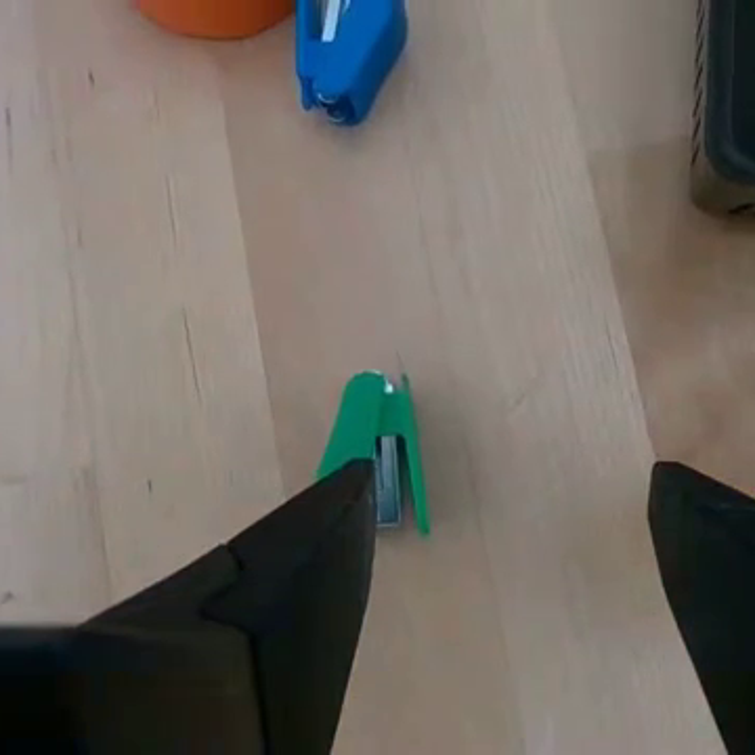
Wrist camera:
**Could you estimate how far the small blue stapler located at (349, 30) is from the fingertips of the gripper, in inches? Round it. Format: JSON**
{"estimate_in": 5}

